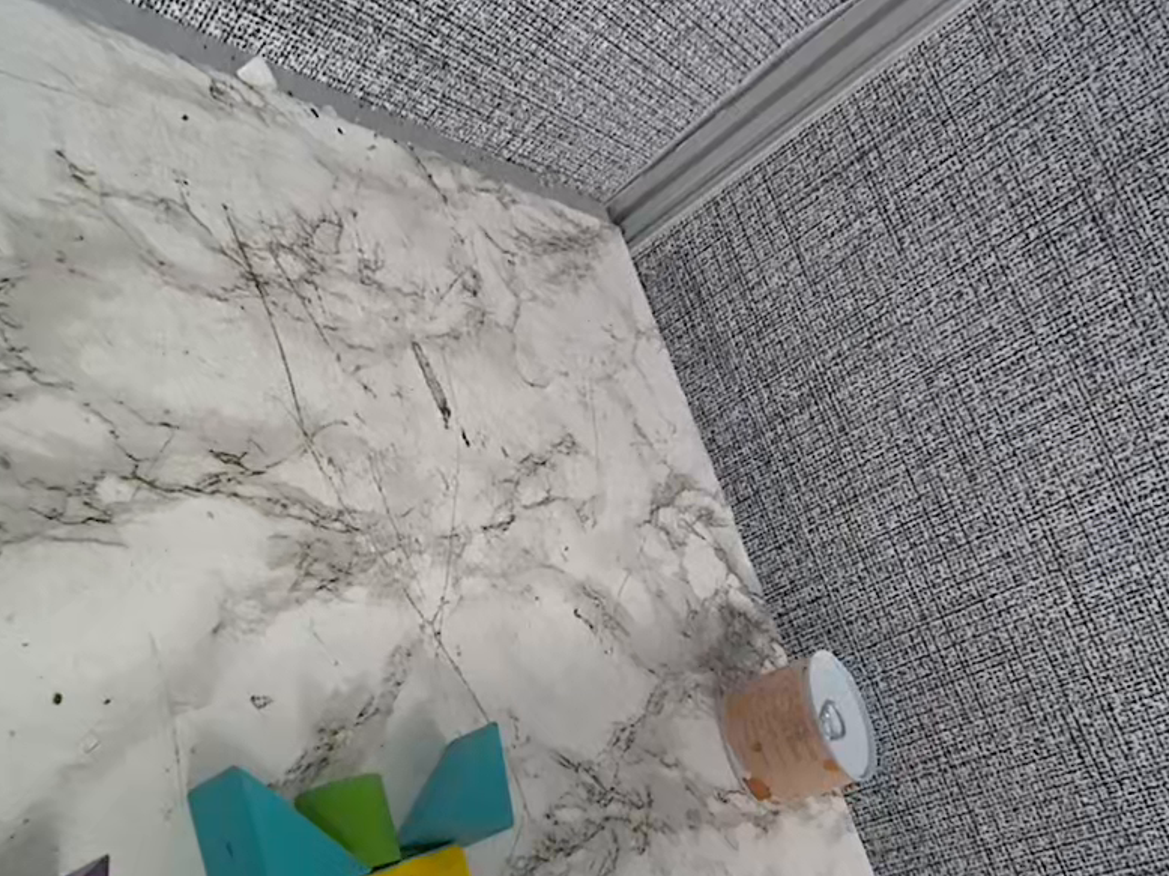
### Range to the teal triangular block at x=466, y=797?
15.0in

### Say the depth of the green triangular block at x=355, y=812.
13.7in

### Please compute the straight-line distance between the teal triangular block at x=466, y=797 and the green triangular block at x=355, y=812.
1.9in

